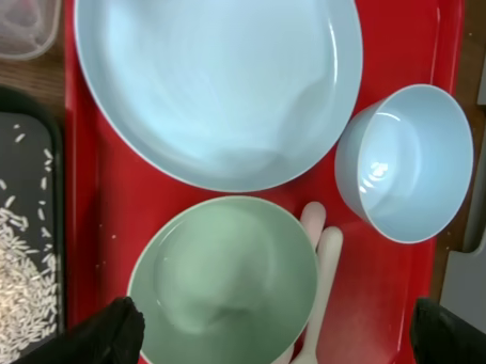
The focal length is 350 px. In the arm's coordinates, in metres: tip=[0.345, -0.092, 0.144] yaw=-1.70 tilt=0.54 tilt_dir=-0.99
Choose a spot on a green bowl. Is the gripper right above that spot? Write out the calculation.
Green bowl: at (224, 279)
Going straight down, the gripper lands at: (182, 218)
Error right in the image ≈ 0.031 m
Error up in the image ≈ -0.047 m
Image right, in the arm's axes = (cos(yaw), sin(yaw)) = (cos(-1.70), sin(-1.70)) = (-0.129, -0.992)
Image up, in the arm's axes = (-sin(yaw), cos(yaw)) = (0.992, -0.129)
Move = error right × image right + error up × image up = 0.031 × (-0.129, -0.992) + (-0.047) × (0.992, -0.129) = (-0.051, -0.025) m
Target = tip + move = (0.345, -0.092) + (-0.051, -0.025) = (0.294, -0.117) m
Distance to move = √((-0.051)² + (-0.025)²) = 0.057 m
Lined up (within 0.02 m)? 0.057 ≥ 0.02, so no
